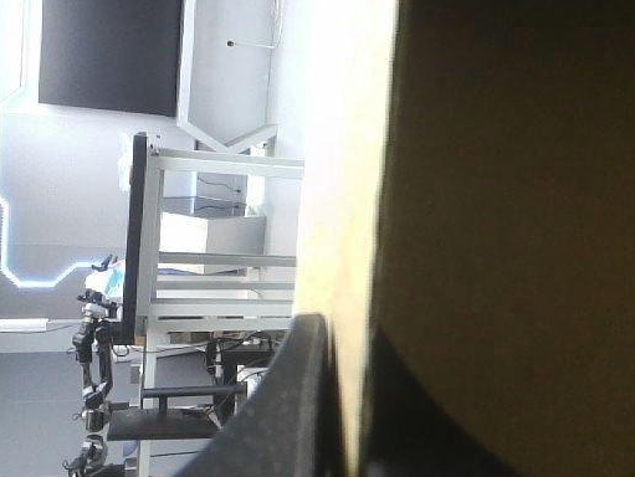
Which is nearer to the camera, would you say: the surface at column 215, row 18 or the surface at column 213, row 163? The surface at column 213, row 163
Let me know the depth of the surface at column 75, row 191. 4.72 metres
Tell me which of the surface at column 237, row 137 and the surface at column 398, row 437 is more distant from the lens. The surface at column 237, row 137
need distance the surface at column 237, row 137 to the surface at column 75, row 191 1.34 metres
